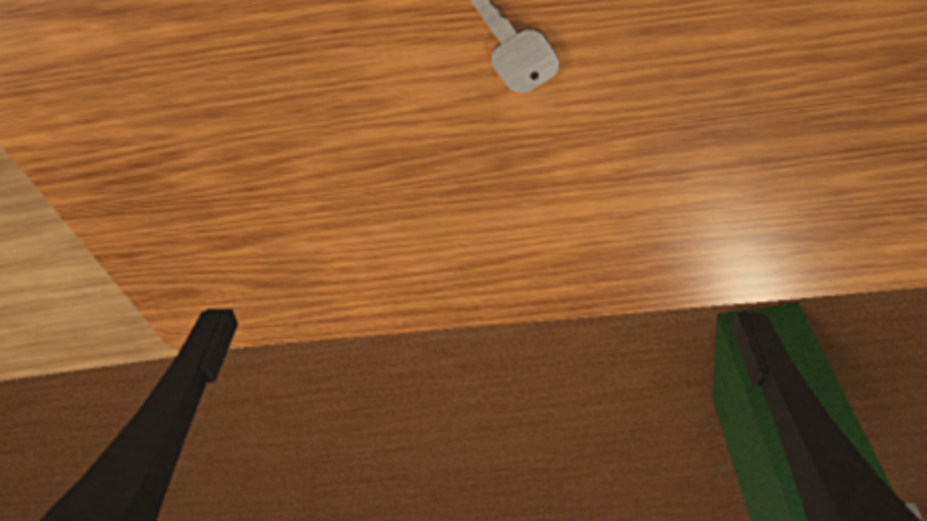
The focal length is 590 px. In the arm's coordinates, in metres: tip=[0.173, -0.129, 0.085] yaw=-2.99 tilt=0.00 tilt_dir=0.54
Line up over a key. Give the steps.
Key: at (516, 47)
Where the gripper would land: (487, 18)
Error right in the picture ≈ 0.012 m
Error up in the picture ≈ -0.013 m
Picture right, in the arm's axes = (cos(yaw), sin(yaw)) = (cos(-2.99), sin(-2.99)) = (-0.989, -0.151)
Picture up, in the arm's axes = (-sin(yaw), cos(yaw)) = (0.151, -0.989)
Move = error right × picture right + error up × picture up = 0.012 × (-0.989, -0.151) + (-0.013) × (0.151, -0.989) = (-0.014, 0.011) m
New position = tip + move = (0.173, -0.129) + (-0.014, 0.011) = (0.159, -0.118) m
Length of the move = √((-0.014)² + 0.011²) = 0.018 m
Lined up before the move (within 0.02 m)? 0.018 < 0.02, so yes
